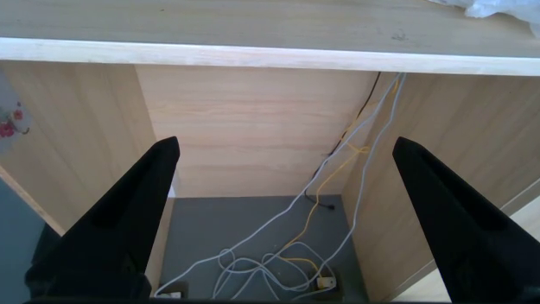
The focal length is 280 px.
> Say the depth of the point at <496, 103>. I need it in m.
I'd estimate 0.538 meters.
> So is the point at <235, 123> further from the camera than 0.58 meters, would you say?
yes
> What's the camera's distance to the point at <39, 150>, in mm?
It's 413 millimeters away.
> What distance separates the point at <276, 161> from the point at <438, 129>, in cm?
54.8 centimeters or so.
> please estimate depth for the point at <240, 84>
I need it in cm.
82.4 centimeters from the camera.
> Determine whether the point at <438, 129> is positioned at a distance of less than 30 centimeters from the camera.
no
